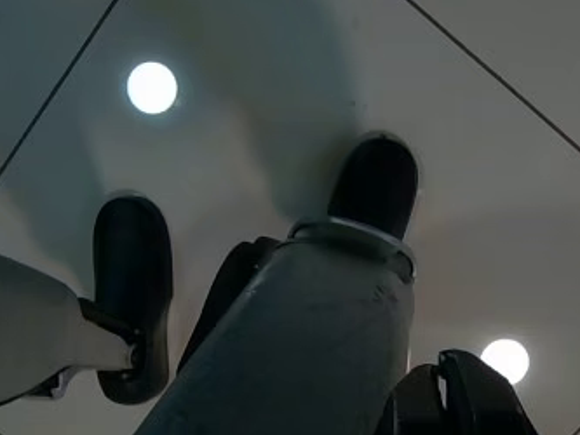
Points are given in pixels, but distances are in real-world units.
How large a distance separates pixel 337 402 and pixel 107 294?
498mm

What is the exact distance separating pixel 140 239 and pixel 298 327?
47.2cm

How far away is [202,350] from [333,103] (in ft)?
1.49

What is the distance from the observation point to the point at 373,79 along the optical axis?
593 millimetres

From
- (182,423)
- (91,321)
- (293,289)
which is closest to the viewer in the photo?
(182,423)

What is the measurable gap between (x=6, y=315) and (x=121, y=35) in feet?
1.01

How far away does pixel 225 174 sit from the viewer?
0.62 m

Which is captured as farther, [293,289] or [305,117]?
[305,117]

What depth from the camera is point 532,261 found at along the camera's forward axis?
0.60 meters

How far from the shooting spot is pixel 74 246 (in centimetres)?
66.0

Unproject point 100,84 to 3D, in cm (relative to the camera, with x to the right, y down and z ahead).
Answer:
(-15.9, -11.2, 63.7)

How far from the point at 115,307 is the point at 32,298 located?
18.6 centimetres

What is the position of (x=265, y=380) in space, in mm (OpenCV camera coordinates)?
(-5, 35, 150)

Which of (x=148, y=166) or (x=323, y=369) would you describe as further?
(x=148, y=166)

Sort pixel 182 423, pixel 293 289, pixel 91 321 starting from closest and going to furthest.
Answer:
pixel 182 423 → pixel 293 289 → pixel 91 321

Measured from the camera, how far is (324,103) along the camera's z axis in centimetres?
60.2

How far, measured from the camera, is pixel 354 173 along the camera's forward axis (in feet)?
1.92

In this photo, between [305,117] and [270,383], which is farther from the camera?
[305,117]

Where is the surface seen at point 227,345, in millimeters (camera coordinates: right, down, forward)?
(-14, 30, 165)

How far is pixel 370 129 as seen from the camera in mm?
597

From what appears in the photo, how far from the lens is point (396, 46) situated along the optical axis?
1.928 ft

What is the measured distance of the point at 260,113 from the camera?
612 millimetres

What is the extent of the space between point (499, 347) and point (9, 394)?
1.296ft
